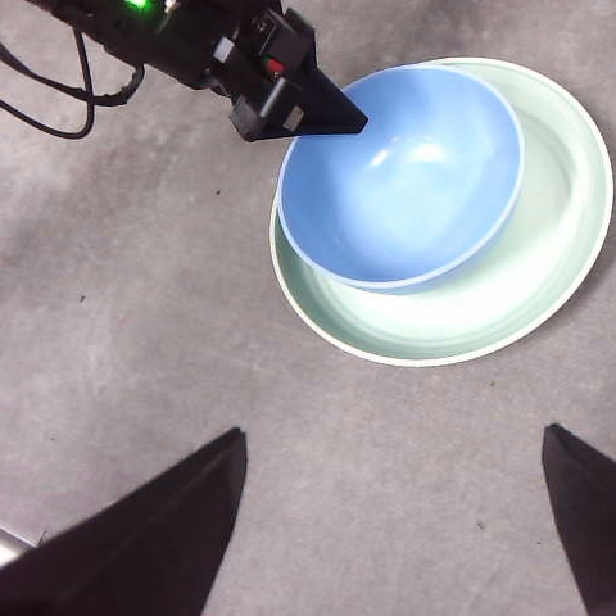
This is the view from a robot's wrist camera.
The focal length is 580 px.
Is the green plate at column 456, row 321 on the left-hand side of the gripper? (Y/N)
N.
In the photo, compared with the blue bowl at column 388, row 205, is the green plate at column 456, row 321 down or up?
Down.
